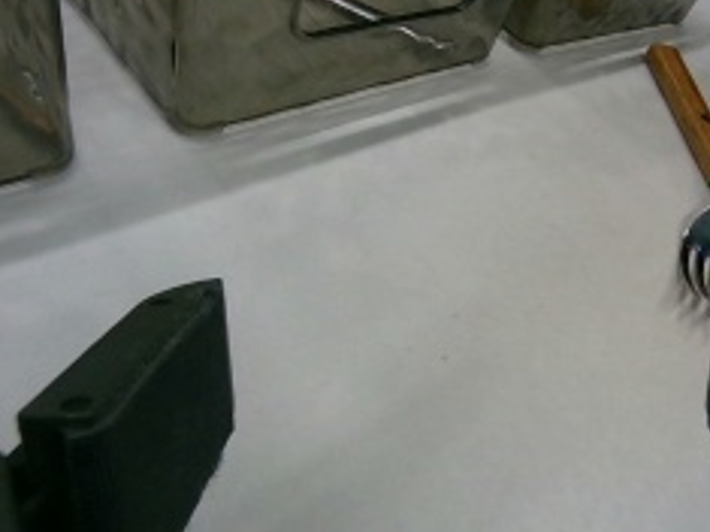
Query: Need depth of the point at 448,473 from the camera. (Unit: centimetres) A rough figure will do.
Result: 16 cm.
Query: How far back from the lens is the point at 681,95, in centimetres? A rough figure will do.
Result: 30 cm.
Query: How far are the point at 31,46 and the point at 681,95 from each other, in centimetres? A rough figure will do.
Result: 27 cm.
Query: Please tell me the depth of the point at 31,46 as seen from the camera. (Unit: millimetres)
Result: 161 mm.
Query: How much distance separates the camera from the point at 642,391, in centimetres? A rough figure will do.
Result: 19 cm.
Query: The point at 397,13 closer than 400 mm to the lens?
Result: Yep.
